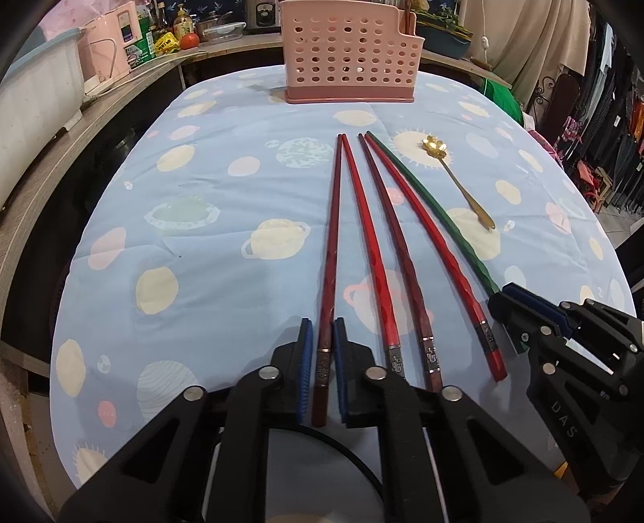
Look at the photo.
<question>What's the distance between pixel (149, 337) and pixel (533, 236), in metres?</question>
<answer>I get 0.314 m.</answer>
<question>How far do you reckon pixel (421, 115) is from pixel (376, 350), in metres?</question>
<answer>Straight line: 0.297 m.</answer>
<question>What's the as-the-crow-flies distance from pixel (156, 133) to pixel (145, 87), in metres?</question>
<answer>About 0.158 m, straight-line.</answer>
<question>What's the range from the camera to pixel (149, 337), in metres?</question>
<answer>0.120 m or so.</answer>
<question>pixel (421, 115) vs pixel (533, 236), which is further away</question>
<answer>Pixel (421, 115) is more distant.</answer>
